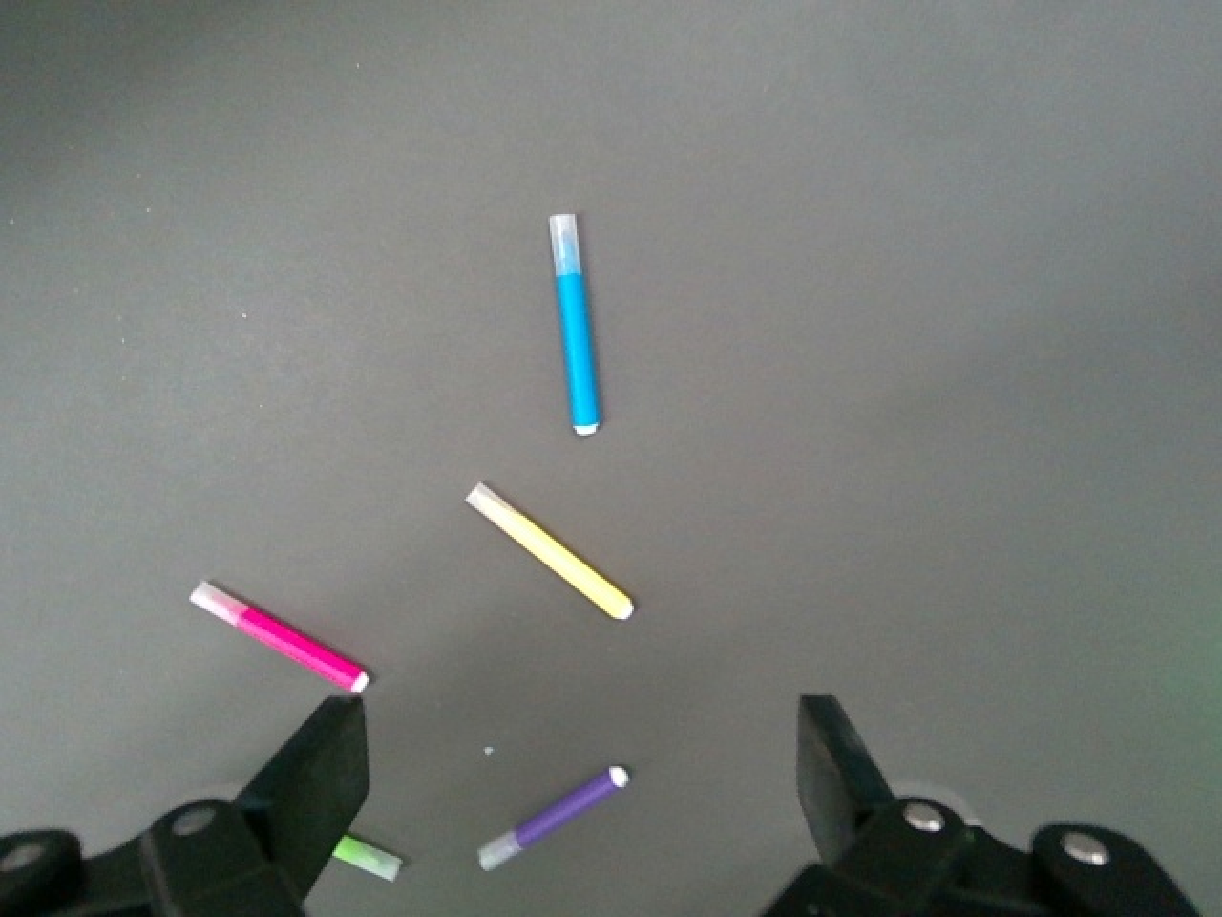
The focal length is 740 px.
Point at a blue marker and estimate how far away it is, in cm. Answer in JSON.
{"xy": [569, 287], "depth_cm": 43.9}
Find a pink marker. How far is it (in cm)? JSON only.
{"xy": [231, 610], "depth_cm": 51.0}
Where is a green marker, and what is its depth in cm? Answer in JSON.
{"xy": [363, 854], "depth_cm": 55.6}
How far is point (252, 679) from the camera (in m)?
0.528
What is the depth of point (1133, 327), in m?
0.443
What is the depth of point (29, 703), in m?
0.540
